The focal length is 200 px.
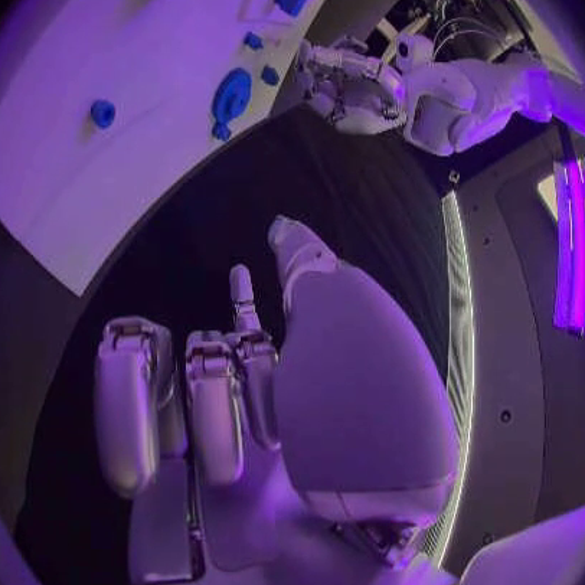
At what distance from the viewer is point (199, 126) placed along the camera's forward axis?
193 millimetres

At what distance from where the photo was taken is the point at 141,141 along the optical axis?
13.0 centimetres

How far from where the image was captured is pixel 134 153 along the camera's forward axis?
0.130m

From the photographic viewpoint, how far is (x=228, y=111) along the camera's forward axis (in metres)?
0.201

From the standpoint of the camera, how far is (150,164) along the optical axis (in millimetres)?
161

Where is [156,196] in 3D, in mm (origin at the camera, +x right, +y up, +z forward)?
(-171, 101, 204)

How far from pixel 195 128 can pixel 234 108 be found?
0.051 meters

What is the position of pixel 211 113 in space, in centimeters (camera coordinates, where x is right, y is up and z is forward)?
(-9.8, 17.8, 19.3)

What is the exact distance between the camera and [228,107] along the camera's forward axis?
19.6cm

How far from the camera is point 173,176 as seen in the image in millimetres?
213

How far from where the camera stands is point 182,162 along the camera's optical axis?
211 mm

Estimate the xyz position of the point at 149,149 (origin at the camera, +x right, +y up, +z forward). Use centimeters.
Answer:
(-13.9, 11.6, 14.4)

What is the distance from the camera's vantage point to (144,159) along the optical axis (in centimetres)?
14.7
